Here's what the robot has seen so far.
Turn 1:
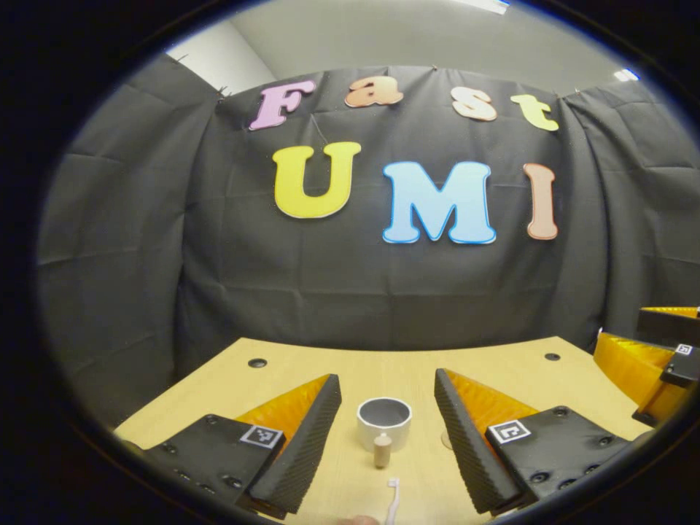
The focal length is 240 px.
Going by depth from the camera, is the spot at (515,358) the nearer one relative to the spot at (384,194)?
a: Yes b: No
a

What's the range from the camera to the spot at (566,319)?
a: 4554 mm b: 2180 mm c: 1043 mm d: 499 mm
d

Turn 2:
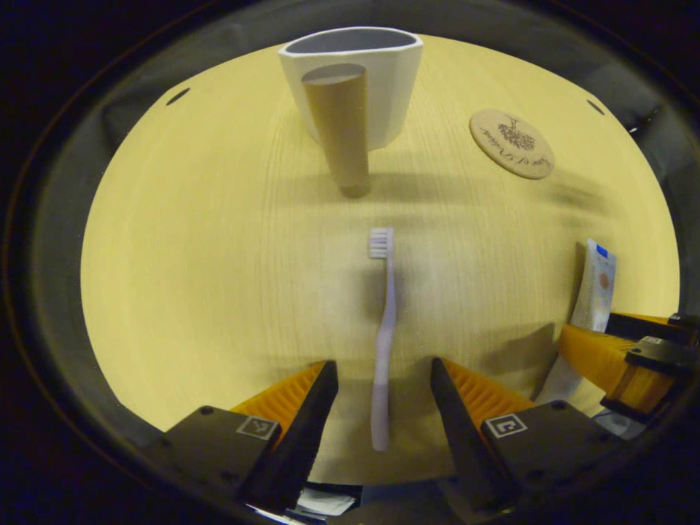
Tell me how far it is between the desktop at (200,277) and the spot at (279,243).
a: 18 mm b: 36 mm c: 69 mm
c

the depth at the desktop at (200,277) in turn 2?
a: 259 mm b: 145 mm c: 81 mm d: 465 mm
b

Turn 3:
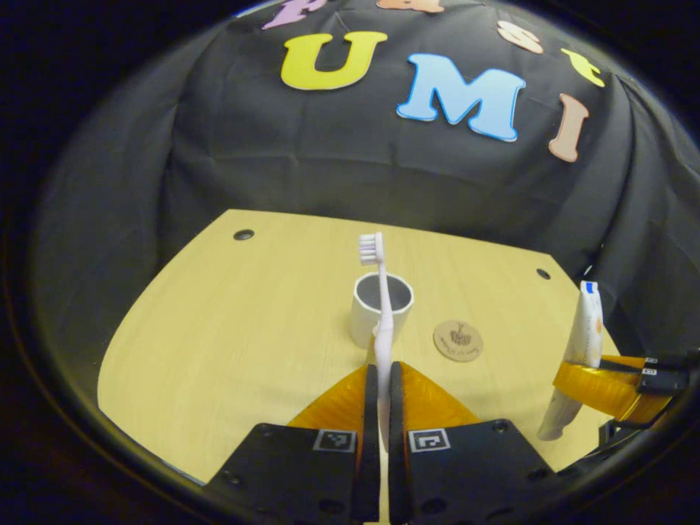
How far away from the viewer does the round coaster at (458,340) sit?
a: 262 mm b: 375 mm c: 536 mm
b

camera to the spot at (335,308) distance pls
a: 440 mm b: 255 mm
a

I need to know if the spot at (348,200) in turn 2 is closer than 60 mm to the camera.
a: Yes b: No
b

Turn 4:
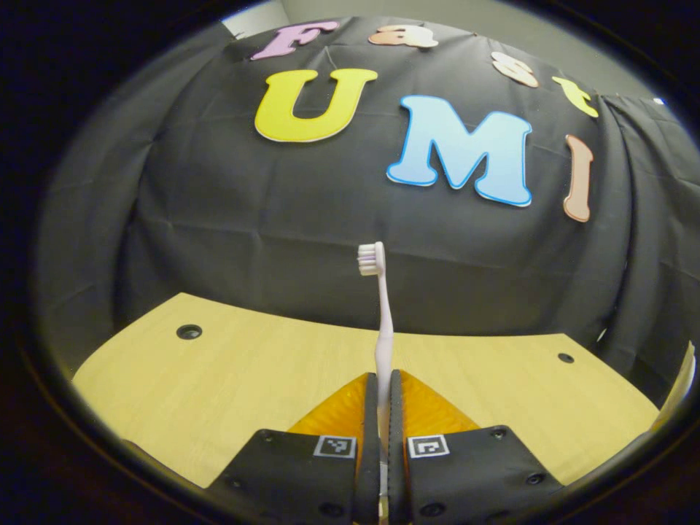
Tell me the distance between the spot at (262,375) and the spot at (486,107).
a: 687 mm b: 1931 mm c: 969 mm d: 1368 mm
c

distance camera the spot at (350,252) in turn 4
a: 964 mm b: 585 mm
b

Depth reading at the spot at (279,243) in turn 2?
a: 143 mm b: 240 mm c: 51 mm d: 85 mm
a

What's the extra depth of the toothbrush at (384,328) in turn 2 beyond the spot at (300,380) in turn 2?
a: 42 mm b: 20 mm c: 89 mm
b

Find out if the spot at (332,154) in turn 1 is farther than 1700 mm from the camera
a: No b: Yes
a

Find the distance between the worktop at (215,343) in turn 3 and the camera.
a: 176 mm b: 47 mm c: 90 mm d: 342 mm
d

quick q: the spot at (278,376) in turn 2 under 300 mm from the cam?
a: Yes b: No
a

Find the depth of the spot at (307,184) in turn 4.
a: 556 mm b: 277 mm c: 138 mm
a

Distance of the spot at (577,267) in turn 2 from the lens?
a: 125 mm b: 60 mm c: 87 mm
a

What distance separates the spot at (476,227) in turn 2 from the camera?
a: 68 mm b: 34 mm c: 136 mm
c

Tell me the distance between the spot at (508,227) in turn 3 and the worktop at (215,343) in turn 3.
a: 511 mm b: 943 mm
b

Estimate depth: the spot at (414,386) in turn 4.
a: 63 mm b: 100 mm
b

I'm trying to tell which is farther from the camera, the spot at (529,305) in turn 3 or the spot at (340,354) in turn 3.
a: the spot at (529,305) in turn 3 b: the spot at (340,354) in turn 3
a

